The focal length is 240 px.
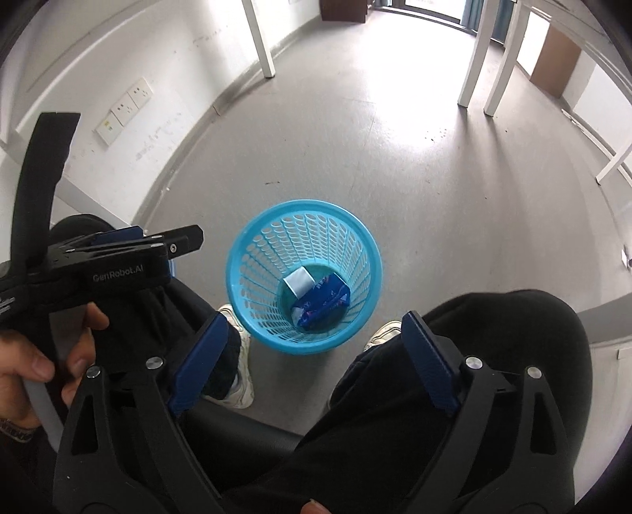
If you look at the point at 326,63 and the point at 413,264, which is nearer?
the point at 413,264

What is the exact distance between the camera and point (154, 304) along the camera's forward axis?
22.5 centimetres

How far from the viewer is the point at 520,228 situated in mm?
608

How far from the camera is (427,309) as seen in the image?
56.5cm

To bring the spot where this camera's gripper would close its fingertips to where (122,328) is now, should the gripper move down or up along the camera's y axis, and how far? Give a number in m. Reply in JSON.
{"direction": "down", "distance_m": 0.037}

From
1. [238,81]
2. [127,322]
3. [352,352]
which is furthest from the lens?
[238,81]

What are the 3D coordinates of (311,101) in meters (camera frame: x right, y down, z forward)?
(-0.015, -0.635, 0.898)

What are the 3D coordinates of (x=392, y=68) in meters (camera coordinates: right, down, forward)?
(0.412, -0.976, 0.980)

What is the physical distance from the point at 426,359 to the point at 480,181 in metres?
0.853

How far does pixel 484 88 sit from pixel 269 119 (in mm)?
1239

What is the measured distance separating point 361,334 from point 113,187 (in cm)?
87.3

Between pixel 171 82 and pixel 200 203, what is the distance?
0.497 metres

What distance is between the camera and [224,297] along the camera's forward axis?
631mm

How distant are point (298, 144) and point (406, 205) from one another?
0.425 metres

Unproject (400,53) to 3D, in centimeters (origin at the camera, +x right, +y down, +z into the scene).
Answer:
(52.7, -121.7, 106.0)

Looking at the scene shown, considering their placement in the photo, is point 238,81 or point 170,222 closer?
point 170,222

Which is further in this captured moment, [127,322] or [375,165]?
[375,165]

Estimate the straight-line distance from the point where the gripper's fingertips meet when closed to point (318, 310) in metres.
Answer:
0.427

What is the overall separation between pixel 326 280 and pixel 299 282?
2.67 inches

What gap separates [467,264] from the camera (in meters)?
0.593

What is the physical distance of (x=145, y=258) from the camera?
0.100 m

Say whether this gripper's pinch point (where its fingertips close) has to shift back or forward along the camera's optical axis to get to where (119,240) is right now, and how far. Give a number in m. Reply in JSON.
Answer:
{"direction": "forward", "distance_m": 0.038}

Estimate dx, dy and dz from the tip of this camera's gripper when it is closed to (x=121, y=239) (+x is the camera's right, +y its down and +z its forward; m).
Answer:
(-0.179, -0.047, 0.042)

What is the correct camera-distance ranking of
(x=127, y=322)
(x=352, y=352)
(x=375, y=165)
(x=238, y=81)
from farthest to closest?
1. (x=238, y=81)
2. (x=375, y=165)
3. (x=352, y=352)
4. (x=127, y=322)

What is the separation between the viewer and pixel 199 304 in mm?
385

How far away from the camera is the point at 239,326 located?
55.8 cm

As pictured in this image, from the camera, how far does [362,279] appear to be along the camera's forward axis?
1.494 ft
